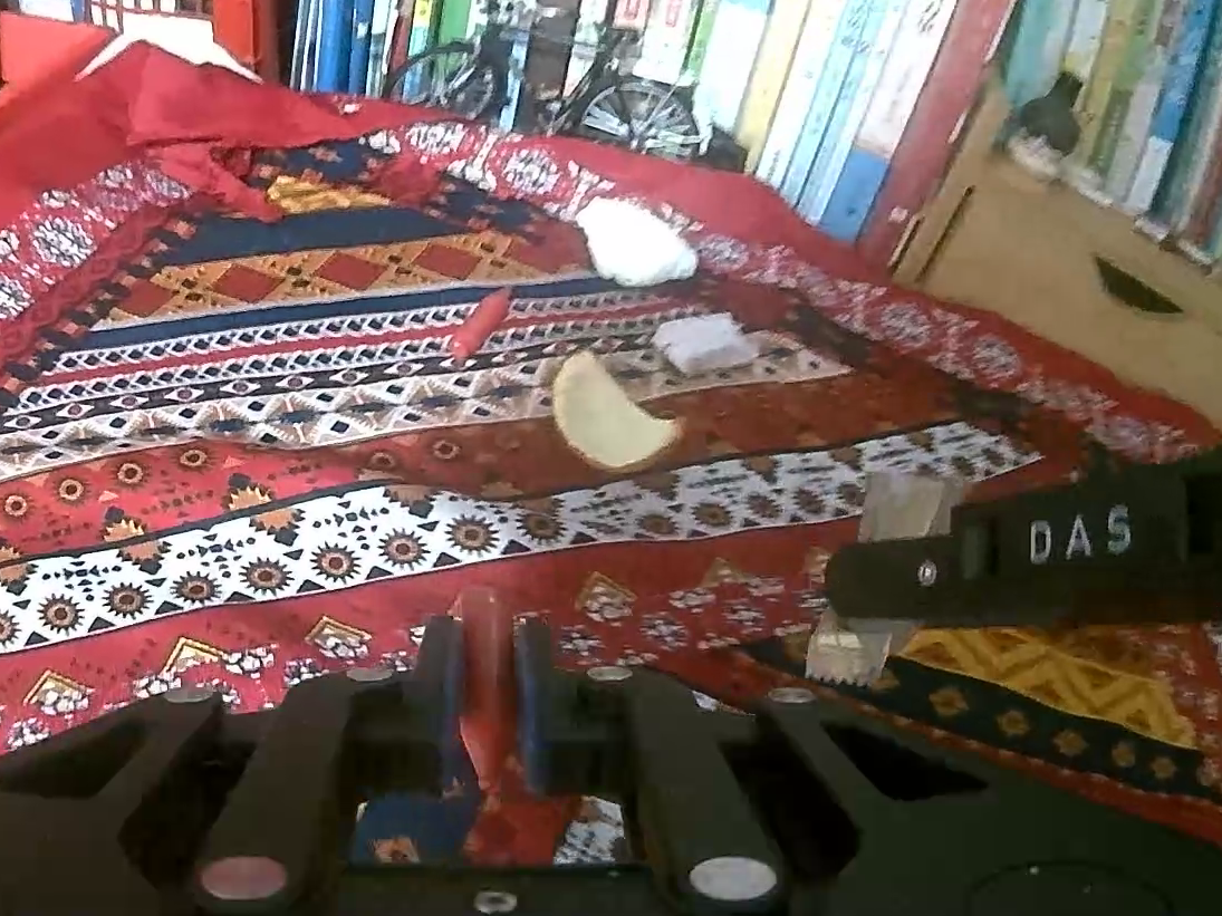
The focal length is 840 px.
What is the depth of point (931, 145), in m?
0.360
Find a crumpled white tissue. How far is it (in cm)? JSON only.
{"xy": [632, 241], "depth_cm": 37.0}
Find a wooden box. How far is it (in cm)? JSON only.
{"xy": [1091, 291], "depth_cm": 35.8}
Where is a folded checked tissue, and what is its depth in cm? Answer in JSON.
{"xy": [704, 343], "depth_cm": 34.5}
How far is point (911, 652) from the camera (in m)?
0.276
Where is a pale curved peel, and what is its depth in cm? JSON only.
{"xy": [611, 424], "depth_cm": 31.5}
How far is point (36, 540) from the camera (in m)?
0.259
